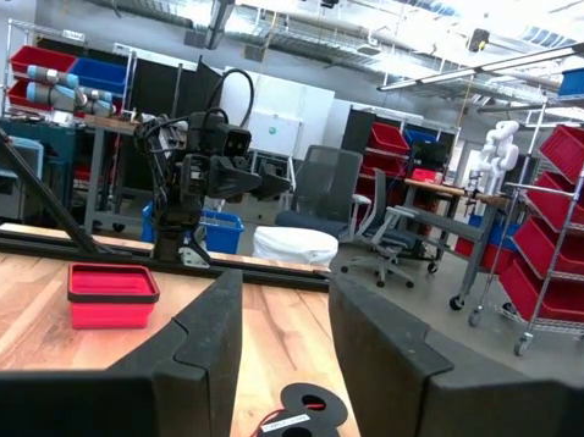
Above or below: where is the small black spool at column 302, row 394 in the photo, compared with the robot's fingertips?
In the photo, the small black spool at column 302, row 394 is below the robot's fingertips.
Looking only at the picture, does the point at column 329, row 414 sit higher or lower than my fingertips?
The point at column 329, row 414 is lower in the picture.
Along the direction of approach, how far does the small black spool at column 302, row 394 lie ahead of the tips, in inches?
Something like 8.7 in.
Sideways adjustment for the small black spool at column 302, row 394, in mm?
41 mm right to line up with the small black spool at column 302, row 394.
